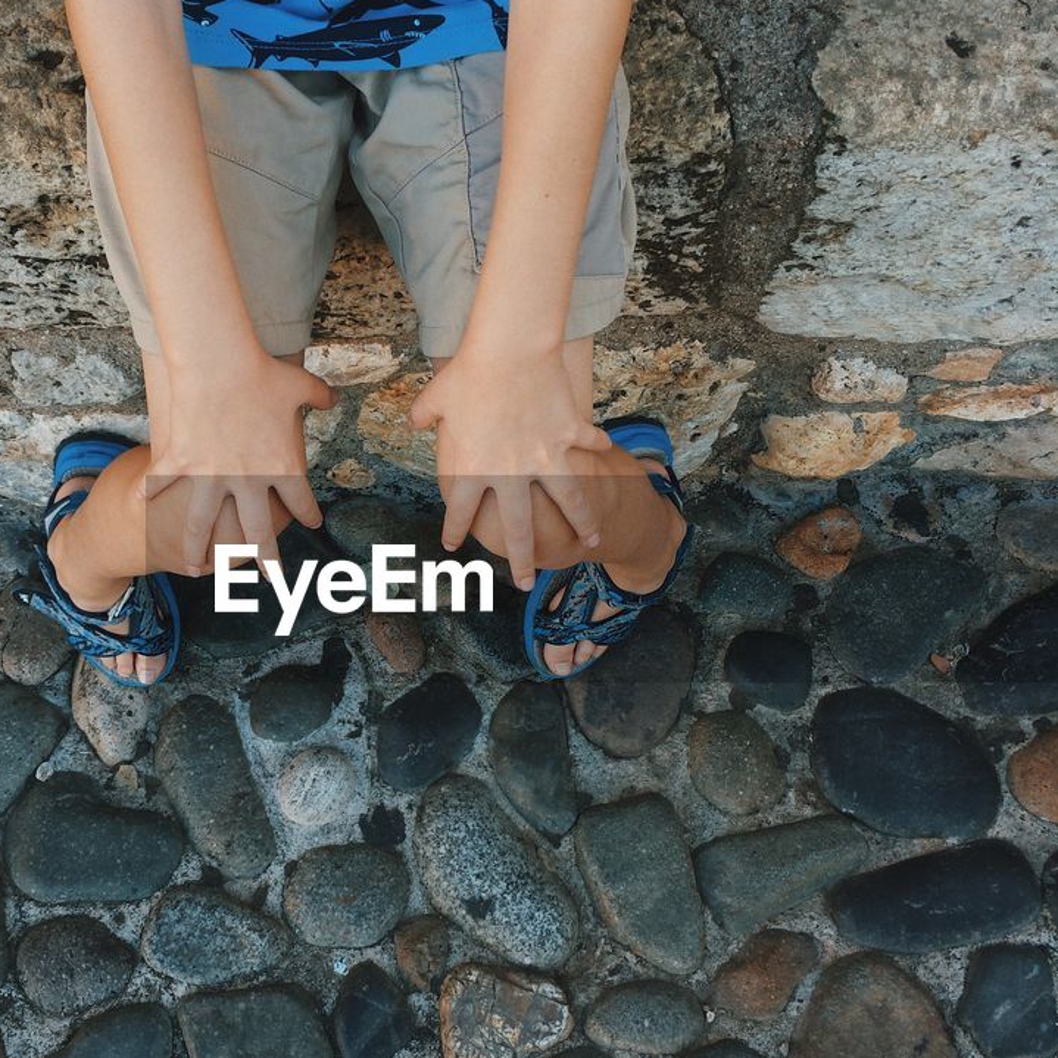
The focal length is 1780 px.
**So how long's the blue sandal at (595, 577)? Round it.**
0.2 metres

**Give me the width of the blue sandal at (595, 577), please. Round it.**
0.1 metres

**dist the brown pebble at (762, 973) to the blue sandal at (595, 577)?
A: 0.1 metres B: 0.2 metres C: 0.3 metres**
C

**The brown pebble at (762, 973) less wide than 0.1 metres?
A: Yes B: No**
A

